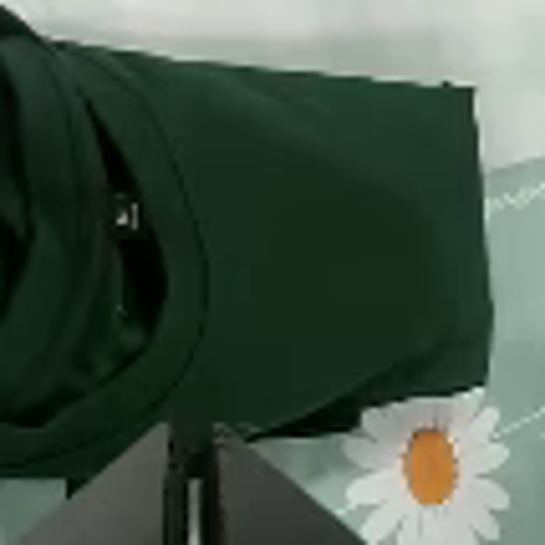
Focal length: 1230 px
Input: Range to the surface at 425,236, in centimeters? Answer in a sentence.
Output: The surface at 425,236 has a depth from the camera of 49.9 centimeters.
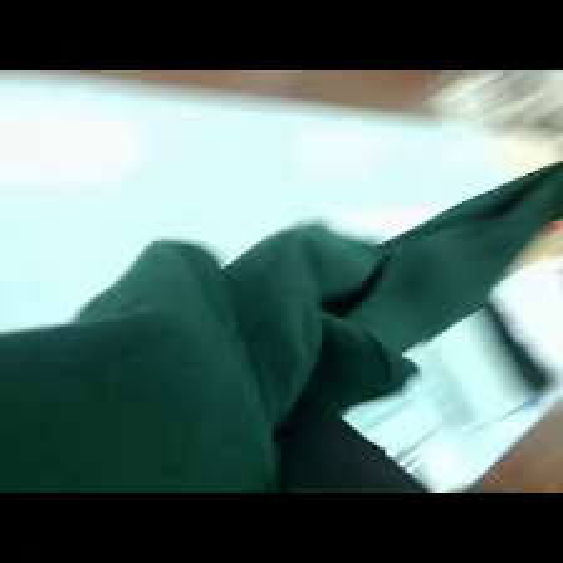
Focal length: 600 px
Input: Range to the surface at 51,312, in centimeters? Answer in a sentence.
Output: The surface at 51,312 has a depth from the camera of 63.8 centimeters.
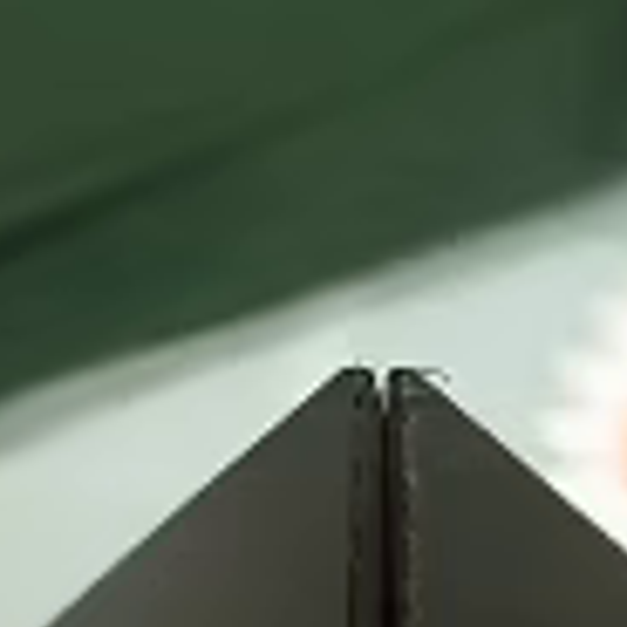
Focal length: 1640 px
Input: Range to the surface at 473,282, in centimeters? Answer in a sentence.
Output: The surface at 473,282 has a depth from the camera of 43.5 centimeters.
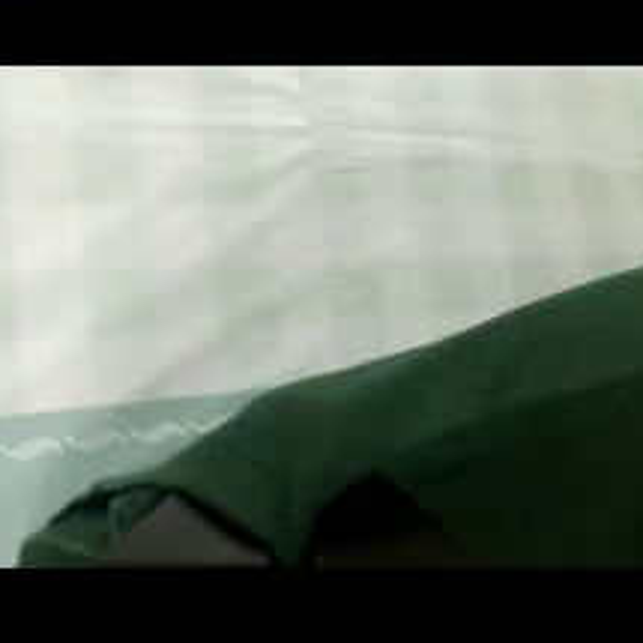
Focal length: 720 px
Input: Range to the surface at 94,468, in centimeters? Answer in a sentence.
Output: The surface at 94,468 has a depth from the camera of 38.4 centimeters.
